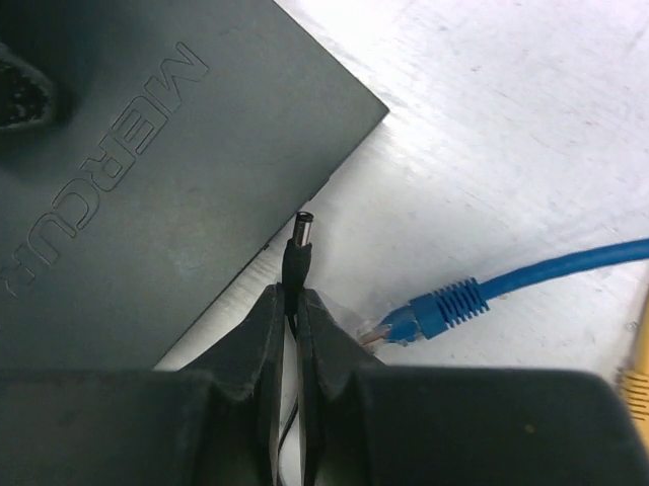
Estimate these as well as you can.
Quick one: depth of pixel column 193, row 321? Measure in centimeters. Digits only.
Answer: 13.2
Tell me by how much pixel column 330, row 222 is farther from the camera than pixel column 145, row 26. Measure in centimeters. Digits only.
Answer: 3.1
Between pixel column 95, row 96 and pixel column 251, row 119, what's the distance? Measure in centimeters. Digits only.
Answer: 4.5
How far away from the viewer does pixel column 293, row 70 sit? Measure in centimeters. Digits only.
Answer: 11.8
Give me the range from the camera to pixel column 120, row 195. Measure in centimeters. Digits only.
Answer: 12.5
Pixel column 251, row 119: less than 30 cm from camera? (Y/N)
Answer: Y
